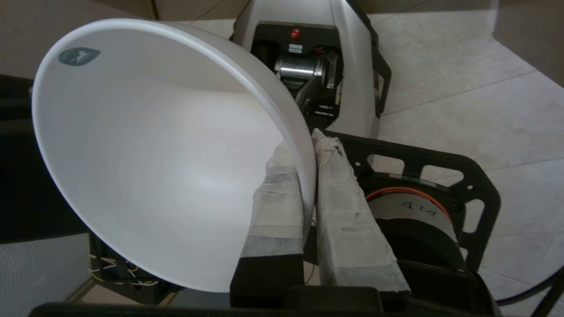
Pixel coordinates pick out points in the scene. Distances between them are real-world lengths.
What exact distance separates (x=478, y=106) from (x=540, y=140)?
9.30 inches

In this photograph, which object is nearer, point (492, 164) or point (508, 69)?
point (508, 69)

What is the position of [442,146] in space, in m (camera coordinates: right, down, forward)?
(0.609, -0.055, 1.084)

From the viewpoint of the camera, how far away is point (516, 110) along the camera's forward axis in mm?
950

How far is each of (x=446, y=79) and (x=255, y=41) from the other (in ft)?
2.191

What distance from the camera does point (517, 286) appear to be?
127.9 centimetres

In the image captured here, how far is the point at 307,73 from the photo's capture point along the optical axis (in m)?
0.947

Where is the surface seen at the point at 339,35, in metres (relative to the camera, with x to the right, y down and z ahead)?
(0.159, -0.362, 0.815)

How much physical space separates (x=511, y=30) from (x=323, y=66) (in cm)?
49.7

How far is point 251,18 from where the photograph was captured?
34.83 inches

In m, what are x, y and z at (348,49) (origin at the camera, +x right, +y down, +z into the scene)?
(0.189, -0.325, 0.822)

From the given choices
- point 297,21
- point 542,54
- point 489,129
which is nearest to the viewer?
point 542,54

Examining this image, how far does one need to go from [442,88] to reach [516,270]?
2.984ft

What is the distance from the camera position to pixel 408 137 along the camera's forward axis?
1.126 m

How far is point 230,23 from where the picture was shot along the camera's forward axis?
3.765 ft

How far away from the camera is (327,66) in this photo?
0.954m

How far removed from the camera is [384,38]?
98.4 cm

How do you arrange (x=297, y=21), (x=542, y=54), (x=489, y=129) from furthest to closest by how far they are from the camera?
(x=489, y=129) > (x=297, y=21) > (x=542, y=54)

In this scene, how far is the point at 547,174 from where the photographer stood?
3.319 ft

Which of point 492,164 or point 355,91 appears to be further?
point 492,164

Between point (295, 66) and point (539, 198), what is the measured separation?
104.0cm

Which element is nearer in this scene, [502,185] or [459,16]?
[459,16]

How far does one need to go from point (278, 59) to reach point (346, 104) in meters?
0.273
